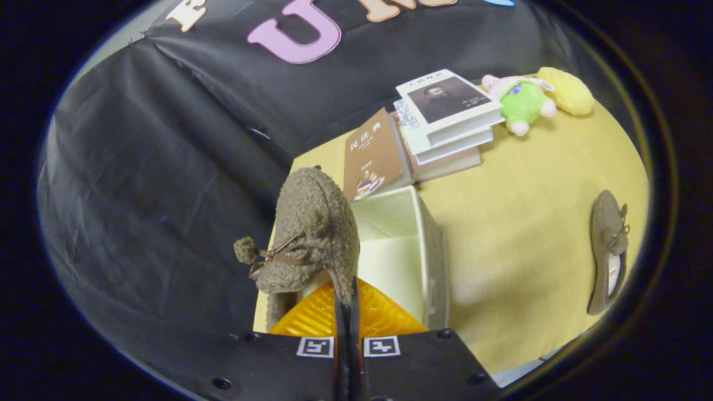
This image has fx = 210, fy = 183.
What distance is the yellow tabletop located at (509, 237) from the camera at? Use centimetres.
27.7 cm
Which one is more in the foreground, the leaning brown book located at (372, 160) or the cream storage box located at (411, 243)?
the cream storage box
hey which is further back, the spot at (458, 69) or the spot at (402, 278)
the spot at (458, 69)
